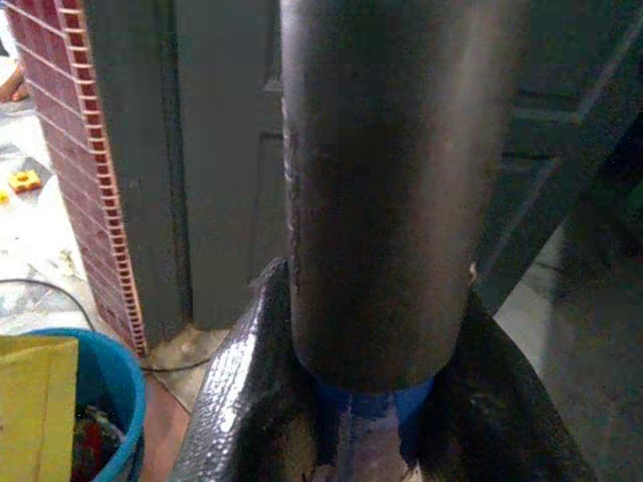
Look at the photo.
I want to know how far the spot at pixel x=76, y=319 is from the camera. A rough figure will do. -> 91 cm
The spot at pixel x=196, y=29 closer than 100 cm to the lens? True or false? -> True
Estimate the camera's range to the yellow pan located at x=35, y=403. A rough figure will do. -> 52 cm
How far away from the viewer does the spot at pixel x=113, y=285 sit? A rough figure will do. -> 77 cm
